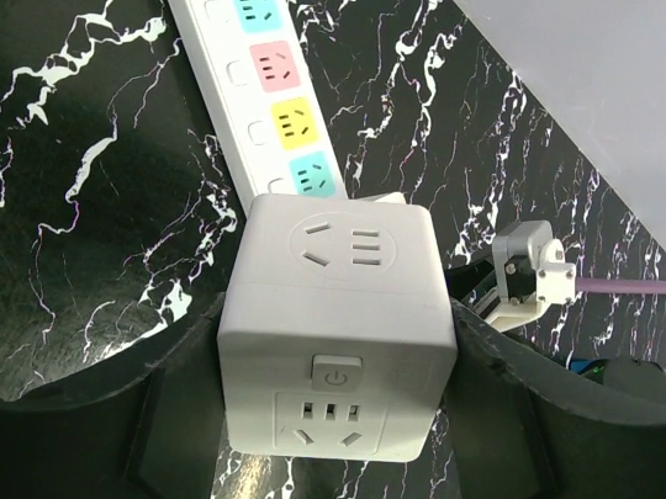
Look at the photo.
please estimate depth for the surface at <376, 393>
Looks like 12.5cm.

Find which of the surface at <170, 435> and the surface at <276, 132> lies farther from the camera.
The surface at <276, 132> is the more distant one.

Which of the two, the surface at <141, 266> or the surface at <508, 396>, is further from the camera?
The more distant is the surface at <141, 266>.

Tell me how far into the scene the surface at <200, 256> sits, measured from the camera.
33.9cm.

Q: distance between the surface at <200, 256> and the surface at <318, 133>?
It comes to 12.6cm.

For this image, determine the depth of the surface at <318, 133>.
Roughly 36.4cm from the viewpoint.

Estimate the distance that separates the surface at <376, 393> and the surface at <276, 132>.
Best guess: 25.5cm.

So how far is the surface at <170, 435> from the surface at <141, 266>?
Approximately 24.5cm.

